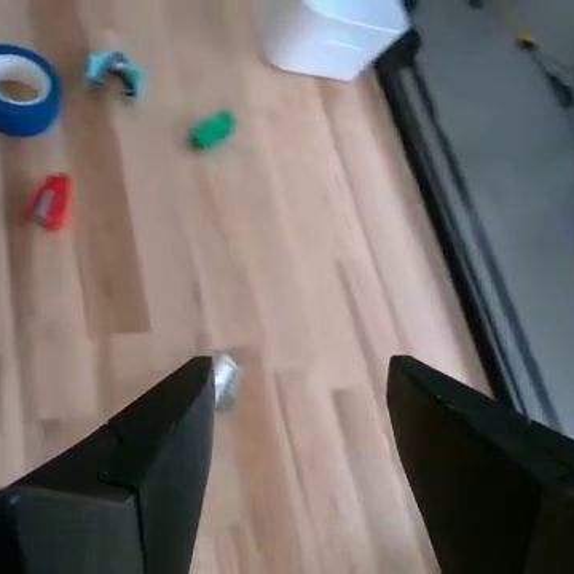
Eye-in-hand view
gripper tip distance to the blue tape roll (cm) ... 37
